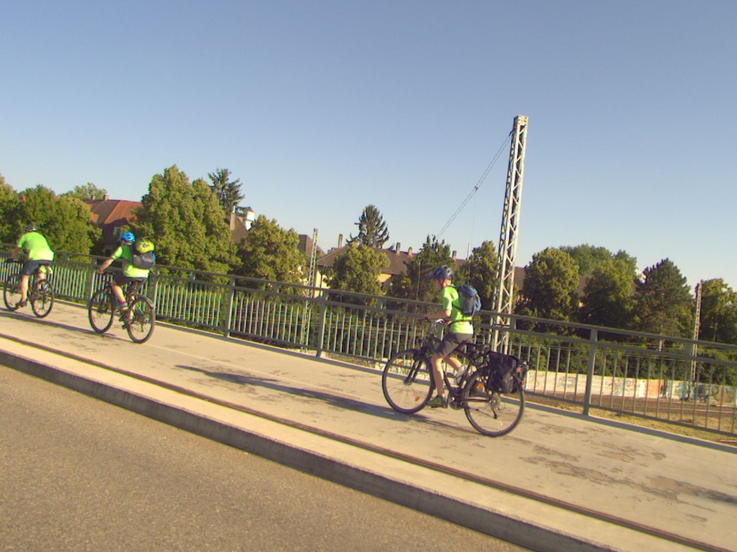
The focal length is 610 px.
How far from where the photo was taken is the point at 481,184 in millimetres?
23339

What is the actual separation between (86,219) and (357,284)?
32324 mm

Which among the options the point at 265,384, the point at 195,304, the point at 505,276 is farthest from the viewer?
the point at 505,276

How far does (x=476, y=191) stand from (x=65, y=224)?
166 ft

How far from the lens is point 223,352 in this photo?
406 inches

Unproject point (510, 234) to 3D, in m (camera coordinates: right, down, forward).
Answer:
(4.77, -1.32, 20.36)

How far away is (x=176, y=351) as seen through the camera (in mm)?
9767

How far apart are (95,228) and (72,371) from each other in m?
74.0

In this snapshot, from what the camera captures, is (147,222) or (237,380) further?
(147,222)

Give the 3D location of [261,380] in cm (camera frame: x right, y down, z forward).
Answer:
(-136, 130, 800)

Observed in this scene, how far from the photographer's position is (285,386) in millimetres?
7813

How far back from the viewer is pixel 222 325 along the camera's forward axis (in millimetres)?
12563

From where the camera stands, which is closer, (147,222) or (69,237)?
(69,237)

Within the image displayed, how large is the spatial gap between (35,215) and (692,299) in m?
74.7

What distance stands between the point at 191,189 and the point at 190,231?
555 centimetres

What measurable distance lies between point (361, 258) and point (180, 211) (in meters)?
21.8

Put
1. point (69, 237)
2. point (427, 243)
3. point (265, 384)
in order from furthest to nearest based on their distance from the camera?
1. point (427, 243)
2. point (69, 237)
3. point (265, 384)

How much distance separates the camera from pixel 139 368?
312 inches

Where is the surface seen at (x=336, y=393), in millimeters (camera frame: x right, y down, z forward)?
(-399, 1424, 7708)

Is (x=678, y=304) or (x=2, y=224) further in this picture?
(x=678, y=304)

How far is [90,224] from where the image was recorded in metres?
74.3

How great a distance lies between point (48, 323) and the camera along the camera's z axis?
11286 millimetres

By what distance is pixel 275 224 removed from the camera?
257 feet
